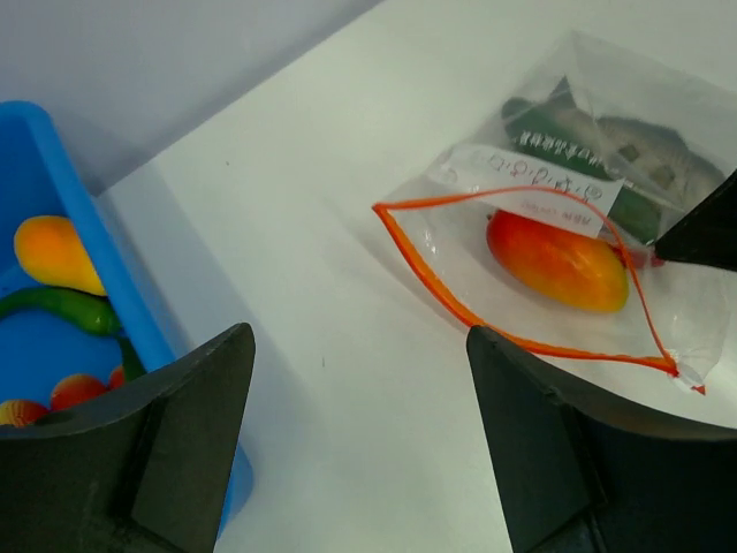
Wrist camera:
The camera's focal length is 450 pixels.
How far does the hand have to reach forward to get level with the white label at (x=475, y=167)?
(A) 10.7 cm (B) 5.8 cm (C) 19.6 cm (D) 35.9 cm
C
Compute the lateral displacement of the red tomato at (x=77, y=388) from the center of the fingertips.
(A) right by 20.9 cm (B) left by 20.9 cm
B
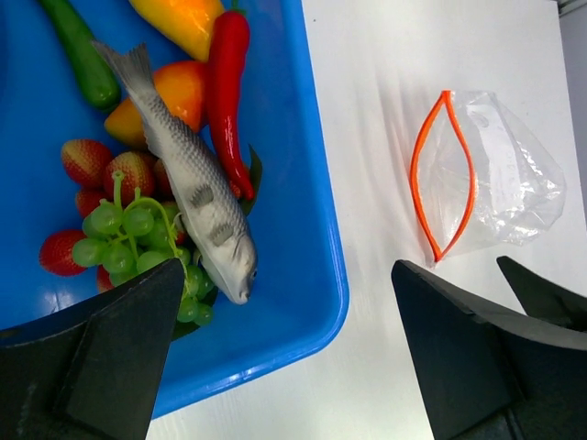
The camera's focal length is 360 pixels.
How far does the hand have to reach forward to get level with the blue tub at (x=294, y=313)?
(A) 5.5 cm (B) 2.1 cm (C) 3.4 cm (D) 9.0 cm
A
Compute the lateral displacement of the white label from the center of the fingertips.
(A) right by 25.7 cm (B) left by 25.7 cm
A
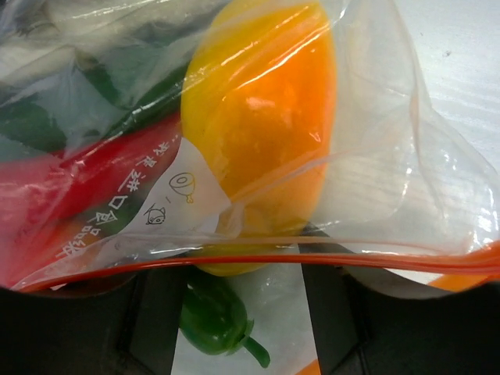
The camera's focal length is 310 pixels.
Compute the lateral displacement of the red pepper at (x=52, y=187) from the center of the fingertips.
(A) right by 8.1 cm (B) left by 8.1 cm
B
